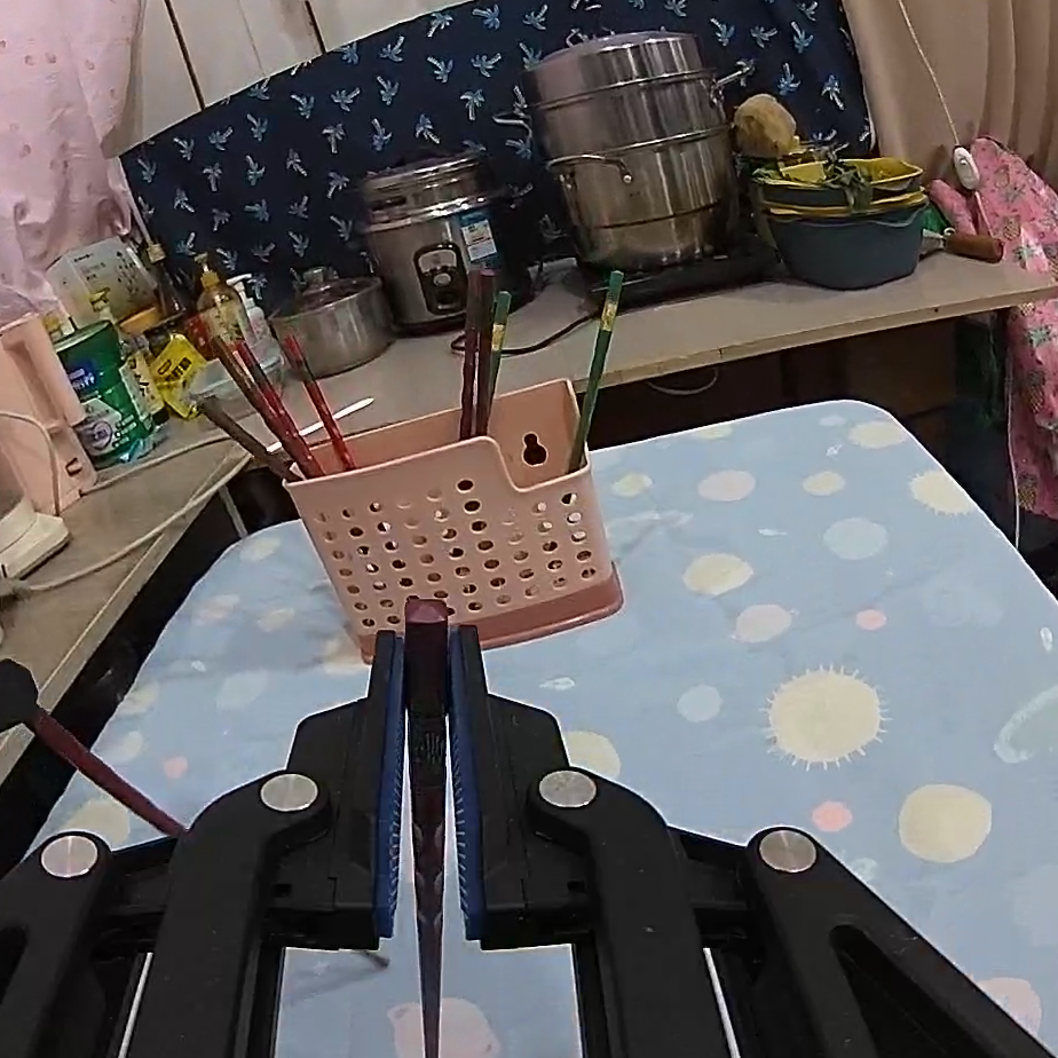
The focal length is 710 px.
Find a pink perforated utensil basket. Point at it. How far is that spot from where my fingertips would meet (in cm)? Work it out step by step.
Where the fingertips would meet: pixel (434, 674), depth ~ 12.9 cm
Pink perforated utensil basket: pixel (483, 528), depth ~ 43.2 cm
Ahead = object depth - fingertip depth = 43.2 - 12.9 = 30.3 cm
Right of the fingertips ~ 3.3 cm
Down from the fingertips ~ -0.6 cm
Total distance = sqrt(ahead**2 + right**2 + down**2) = sqrt(30.3**2 + 3.3**2 + (-0.6)**2) = 30.5 cm
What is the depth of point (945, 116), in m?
0.864
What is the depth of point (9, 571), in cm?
64.2
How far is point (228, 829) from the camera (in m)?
0.069
